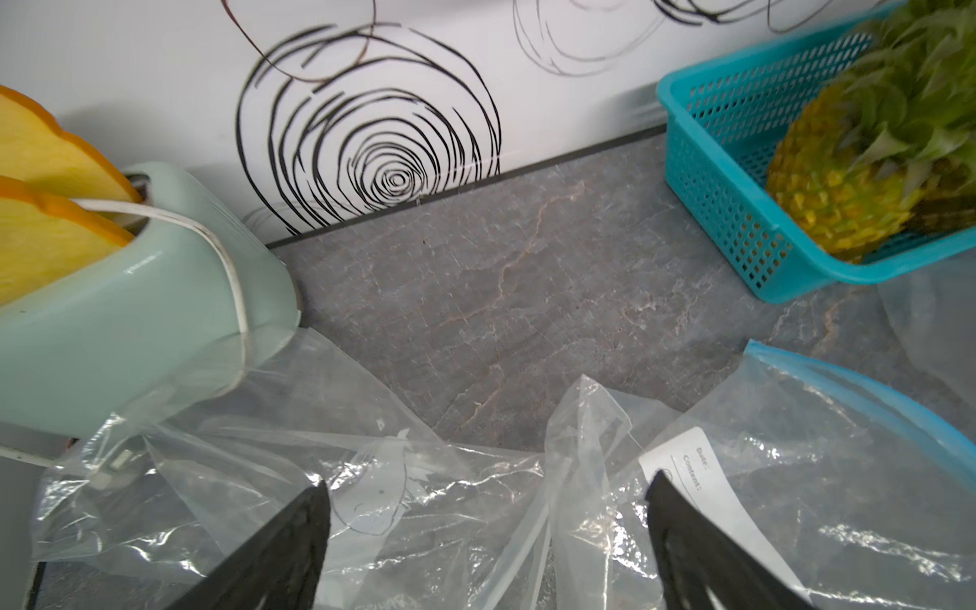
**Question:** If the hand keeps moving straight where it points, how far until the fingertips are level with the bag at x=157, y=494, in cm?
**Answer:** 9.7 cm

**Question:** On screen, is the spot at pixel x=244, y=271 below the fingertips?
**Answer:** no

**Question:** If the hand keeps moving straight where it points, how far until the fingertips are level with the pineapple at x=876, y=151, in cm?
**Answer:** 18.0 cm

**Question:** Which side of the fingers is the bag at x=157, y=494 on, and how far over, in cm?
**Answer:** left 23.2 cm

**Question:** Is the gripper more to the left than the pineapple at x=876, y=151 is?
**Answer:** yes

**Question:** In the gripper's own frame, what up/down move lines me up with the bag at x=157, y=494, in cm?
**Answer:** down 13.1 cm

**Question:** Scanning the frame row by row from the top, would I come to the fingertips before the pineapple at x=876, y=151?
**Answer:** no

